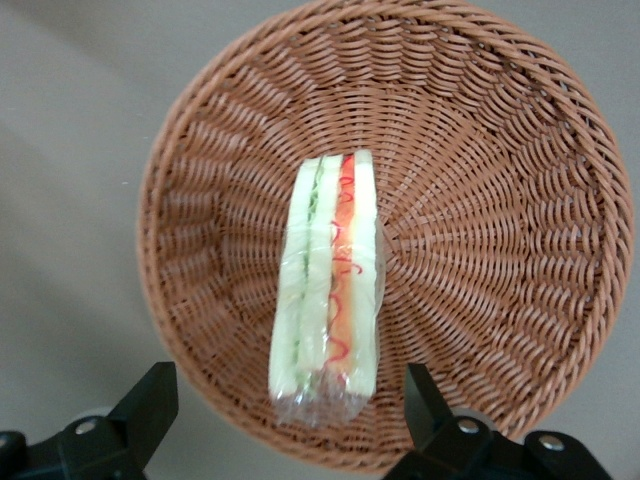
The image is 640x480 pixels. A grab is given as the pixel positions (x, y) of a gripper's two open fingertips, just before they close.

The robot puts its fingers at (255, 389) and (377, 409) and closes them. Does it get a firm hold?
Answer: No

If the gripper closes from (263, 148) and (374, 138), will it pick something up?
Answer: No

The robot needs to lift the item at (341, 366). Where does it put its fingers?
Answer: [[263, 272], [400, 278]]

